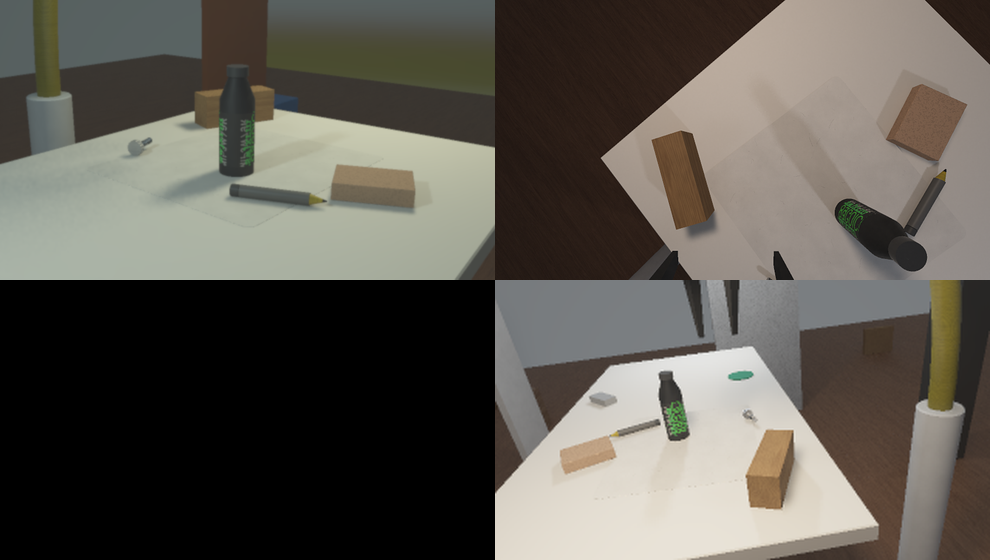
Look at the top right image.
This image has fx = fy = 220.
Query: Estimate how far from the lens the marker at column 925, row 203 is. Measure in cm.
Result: 34.6cm
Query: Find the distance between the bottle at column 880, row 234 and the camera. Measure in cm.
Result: 24.8cm
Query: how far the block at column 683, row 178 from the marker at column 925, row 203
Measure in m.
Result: 0.386m
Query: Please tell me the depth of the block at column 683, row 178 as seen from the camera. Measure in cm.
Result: 33.4cm
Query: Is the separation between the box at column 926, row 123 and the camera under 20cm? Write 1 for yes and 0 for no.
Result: 0
